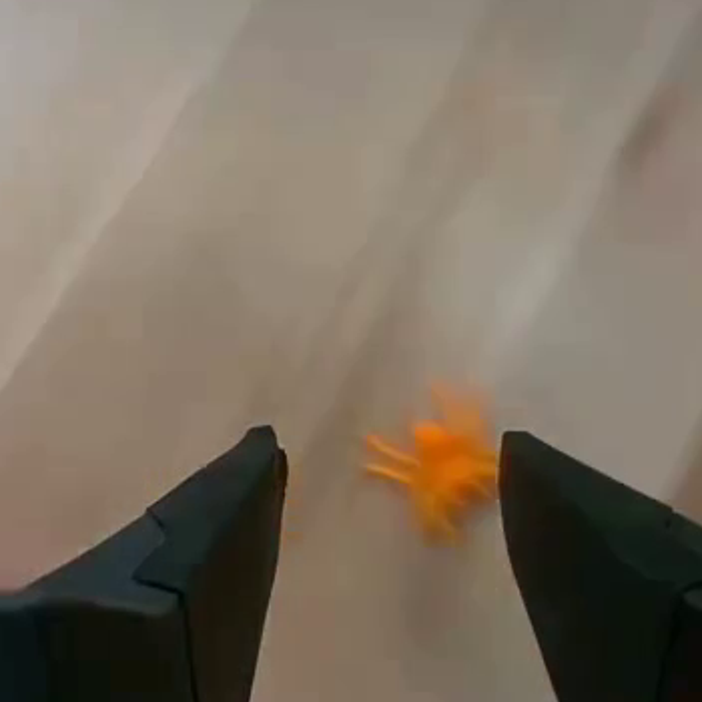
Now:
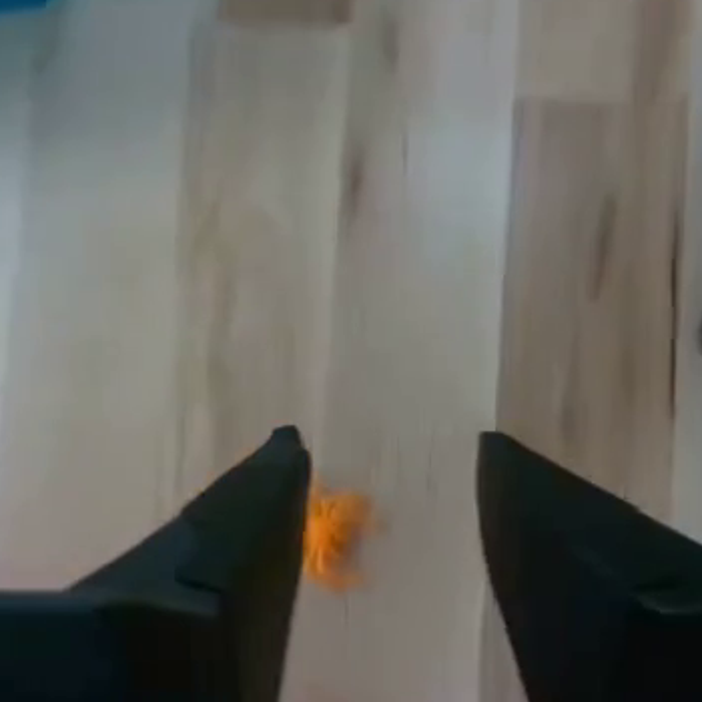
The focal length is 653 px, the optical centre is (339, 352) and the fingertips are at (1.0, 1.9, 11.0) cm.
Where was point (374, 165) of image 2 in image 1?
[676, 124]
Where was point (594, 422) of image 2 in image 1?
out of view
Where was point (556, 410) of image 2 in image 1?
out of view
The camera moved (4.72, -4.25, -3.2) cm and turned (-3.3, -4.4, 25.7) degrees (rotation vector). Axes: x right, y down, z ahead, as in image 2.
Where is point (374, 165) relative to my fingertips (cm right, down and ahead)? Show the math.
In image 1: (676, 124)
Lens distortion: small
Without the rotation = (676, 124) rotated by (3.3, 4.4, -25.7) degrees = (599, -72)
Shift in y = -72 - 165 = -237 px
Pixels from centre = -72 - 352 = -424 px
Depth = (focal length * move down - pixels from centre * move ahead) / shift = (653 * (-4.25) - (-424) * (-3.2)) / (-237) = (-2775.25 - 1356.8) / (-237) = -4132.05 / (-237) = 17.4 cm
Right of the camera = (x - centre x) * depth / focal length = (374 - 339) * 17.4 / 653 = 0.9 cm
Down from the camera = (y - centre y) * depth / focal length = (165 - 352) * 17.4 / 653 = -5.0 cm
From the fingertips = (right, down, depth) - fingertips = (0.9, -5.0, 17.4) - (1.0, 1.9, 11.0) = (-0.1, -6.9, 6.4) cm
Between the fingers? no
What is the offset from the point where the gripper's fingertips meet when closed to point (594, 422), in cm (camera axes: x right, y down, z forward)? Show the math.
In image 1: out of view, so can't triangulate
Depth: about 16.2 cm
Right of the camera = (x - centre x) * depth / focal length = (594 - 339) * 16.2 / 653 = 6.3 cm
Down from the camera = (y - centre y) * depth / focal length = (422 - 352) * 16.2 / 653 = 1.7 cm
From the fingertips = (right, down, depth) - fingertips = (6.3, 1.7, 16.2) - (1.0, 1.9, 11.0) = (5.3, -0.2, 5.2) cm
Between the fingers? no
